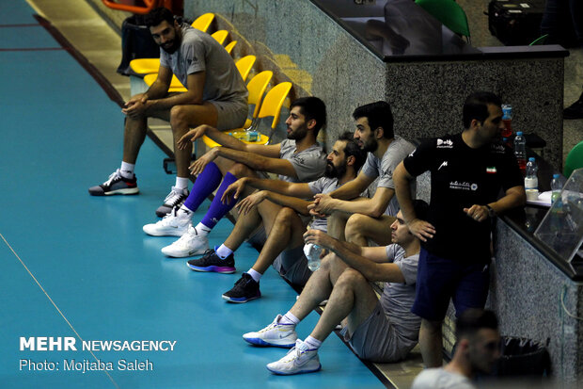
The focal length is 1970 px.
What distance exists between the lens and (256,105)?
59.2 ft

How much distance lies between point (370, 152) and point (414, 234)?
1.89 m

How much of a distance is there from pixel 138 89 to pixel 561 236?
12.3 metres

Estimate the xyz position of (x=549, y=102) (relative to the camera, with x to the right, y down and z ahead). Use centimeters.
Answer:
(177, -63, 1350)

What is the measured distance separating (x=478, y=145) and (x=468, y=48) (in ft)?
12.5

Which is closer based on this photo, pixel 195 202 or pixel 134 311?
pixel 134 311

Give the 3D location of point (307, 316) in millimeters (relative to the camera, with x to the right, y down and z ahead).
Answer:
(102, 800, 12898)

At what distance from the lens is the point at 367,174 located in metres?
12.6

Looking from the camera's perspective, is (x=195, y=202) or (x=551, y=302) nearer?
(x=551, y=302)

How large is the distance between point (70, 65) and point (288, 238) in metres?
13.8

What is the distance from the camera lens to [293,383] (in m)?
10.9

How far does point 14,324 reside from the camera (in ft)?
41.0

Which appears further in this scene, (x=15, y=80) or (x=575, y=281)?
(x=15, y=80)

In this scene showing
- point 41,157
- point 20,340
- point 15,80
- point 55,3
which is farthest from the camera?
point 55,3

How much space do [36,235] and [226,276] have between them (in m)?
2.15

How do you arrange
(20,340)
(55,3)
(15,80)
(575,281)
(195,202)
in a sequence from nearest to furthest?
(575,281) → (20,340) → (195,202) → (15,80) → (55,3)

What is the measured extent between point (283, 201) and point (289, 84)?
4345 mm

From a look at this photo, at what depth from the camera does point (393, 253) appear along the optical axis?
37.9 ft

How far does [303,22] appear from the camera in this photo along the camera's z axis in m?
16.9

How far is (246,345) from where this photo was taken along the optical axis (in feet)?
39.4

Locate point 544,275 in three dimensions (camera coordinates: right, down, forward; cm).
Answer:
(120, 38, 930)

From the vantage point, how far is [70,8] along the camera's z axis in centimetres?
3294

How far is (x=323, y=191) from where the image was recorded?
13.5m
